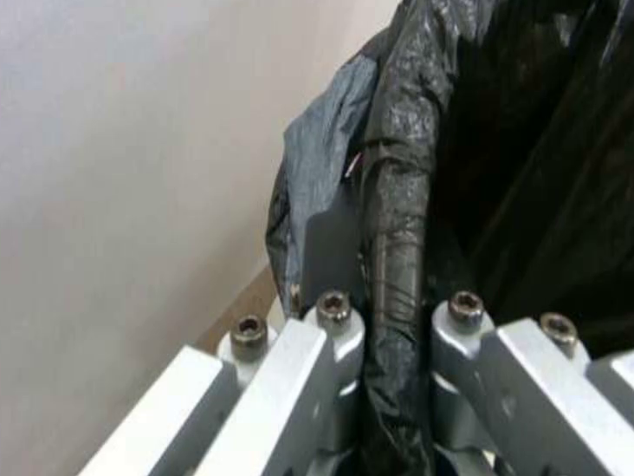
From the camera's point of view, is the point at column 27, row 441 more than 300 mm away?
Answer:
yes
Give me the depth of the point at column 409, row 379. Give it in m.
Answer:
0.096 m
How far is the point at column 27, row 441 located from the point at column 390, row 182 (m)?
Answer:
0.434 m
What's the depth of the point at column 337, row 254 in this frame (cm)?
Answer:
11.7 cm
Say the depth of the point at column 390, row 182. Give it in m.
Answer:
0.108 m
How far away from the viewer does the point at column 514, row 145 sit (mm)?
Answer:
175 mm
